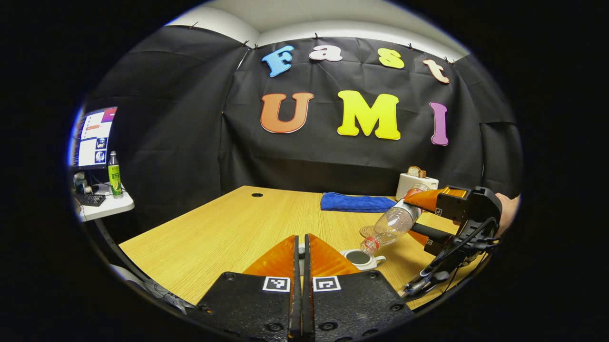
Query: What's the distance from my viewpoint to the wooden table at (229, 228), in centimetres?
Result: 34.4 cm
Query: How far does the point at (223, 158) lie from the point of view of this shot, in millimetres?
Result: 866 mm
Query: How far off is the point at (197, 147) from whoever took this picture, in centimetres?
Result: 70.5 cm
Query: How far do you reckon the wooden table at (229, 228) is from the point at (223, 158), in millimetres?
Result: 669 mm
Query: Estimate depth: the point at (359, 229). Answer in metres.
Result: 0.396 m
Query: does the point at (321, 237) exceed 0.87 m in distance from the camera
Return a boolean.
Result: false
